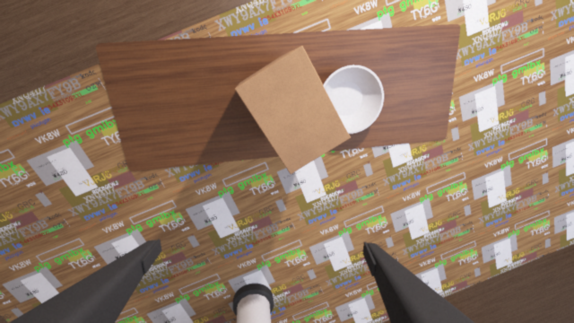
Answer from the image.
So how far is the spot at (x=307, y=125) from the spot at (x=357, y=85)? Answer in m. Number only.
0.226
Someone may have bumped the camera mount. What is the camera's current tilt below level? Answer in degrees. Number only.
70
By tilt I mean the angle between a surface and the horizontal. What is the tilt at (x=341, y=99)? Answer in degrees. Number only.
0
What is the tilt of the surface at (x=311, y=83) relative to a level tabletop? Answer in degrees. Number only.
0
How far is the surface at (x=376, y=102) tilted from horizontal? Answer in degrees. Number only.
58
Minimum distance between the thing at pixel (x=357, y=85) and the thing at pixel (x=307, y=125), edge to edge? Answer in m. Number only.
0.005
